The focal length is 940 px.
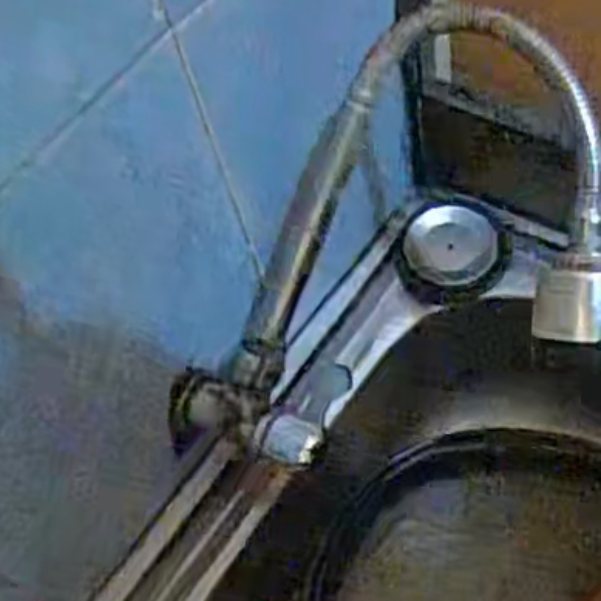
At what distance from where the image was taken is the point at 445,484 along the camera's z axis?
572 mm

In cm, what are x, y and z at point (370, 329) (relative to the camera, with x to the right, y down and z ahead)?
(4.7, 1.9, 62.1)

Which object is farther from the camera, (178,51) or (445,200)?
(445,200)

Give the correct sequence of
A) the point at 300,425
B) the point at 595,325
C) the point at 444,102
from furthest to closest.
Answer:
1. the point at 444,102
2. the point at 300,425
3. the point at 595,325

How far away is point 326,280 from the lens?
2.078 ft

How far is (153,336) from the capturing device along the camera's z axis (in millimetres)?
489

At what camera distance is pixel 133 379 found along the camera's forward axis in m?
0.495

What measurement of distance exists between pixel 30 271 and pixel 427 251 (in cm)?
31.0

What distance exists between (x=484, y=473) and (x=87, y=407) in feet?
0.785

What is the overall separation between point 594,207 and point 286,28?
0.742 ft

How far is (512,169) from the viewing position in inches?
24.34

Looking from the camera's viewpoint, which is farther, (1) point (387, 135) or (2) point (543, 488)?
(1) point (387, 135)

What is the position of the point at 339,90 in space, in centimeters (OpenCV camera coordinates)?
(2.5, -12.9, 57.9)

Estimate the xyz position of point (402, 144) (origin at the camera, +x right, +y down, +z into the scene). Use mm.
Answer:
(69, -104, 625)

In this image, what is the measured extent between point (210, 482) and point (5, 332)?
7.28 inches

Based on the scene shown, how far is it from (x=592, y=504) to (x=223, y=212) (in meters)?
0.277

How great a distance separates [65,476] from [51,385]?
62mm

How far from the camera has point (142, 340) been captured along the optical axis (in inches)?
19.07

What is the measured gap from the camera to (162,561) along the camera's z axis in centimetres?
55.0

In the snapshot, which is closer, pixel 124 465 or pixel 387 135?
pixel 124 465

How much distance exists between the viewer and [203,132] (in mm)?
459

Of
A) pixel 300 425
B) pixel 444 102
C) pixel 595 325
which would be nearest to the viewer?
pixel 595 325

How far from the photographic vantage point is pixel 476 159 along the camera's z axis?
2.038 feet
